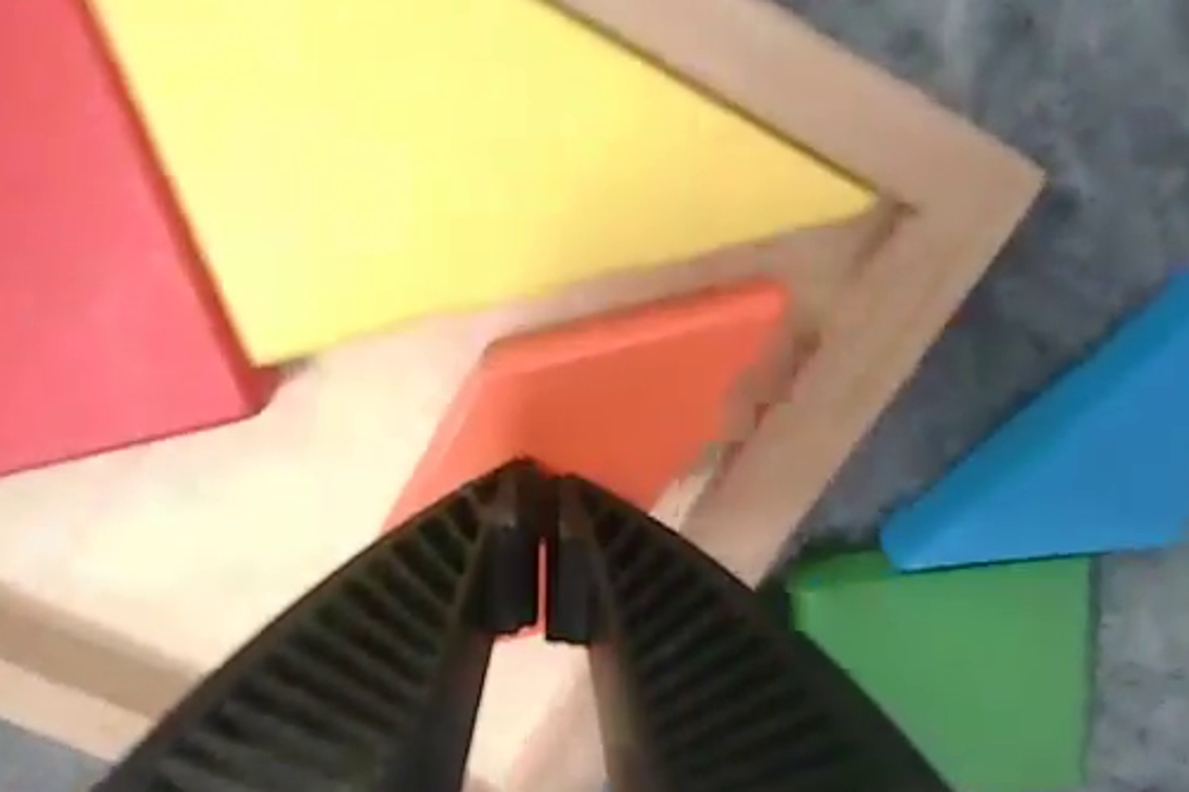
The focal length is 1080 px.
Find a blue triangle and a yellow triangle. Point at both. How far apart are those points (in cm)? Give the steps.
Blue triangle: at (1090, 470), depth ~ 11.9 cm
Yellow triangle: at (399, 138), depth ~ 10.6 cm
Offset across the image ~ 8.2 cm
Depth offset = 11.9 - 10.6 = 1.3 cm
Total distance = sqrt(offset across the image**2 + depth offset**2) = sqrt(8.2**2 + 1.3**2) = 8.3 cm
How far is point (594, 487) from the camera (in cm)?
12.0
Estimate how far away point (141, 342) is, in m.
0.115
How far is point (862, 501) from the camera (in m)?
0.132
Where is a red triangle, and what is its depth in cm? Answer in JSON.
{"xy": [36, 321], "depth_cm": 11.6}
